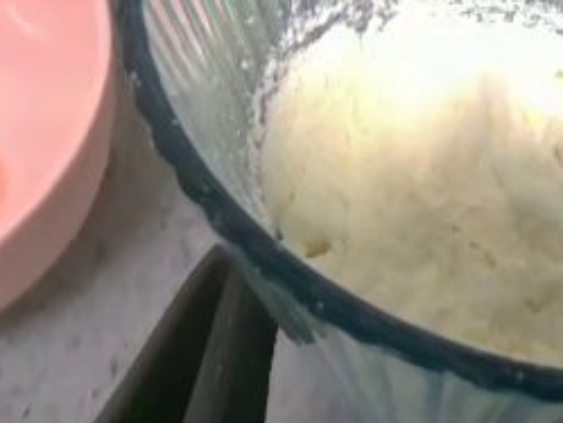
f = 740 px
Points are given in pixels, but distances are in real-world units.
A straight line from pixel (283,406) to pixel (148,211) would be 8.0 centimetres long.
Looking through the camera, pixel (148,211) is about 25.7 centimetres away.
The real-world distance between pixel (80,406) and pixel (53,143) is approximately 7.9 centimetres.
